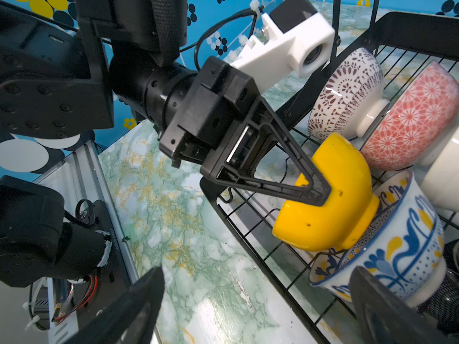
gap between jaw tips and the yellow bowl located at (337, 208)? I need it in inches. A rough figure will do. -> approx. 3 inches
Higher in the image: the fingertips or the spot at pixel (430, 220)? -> the spot at pixel (430, 220)
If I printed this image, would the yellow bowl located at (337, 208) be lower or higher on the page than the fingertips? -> higher
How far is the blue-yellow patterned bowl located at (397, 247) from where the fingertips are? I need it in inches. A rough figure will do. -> approx. 3 inches
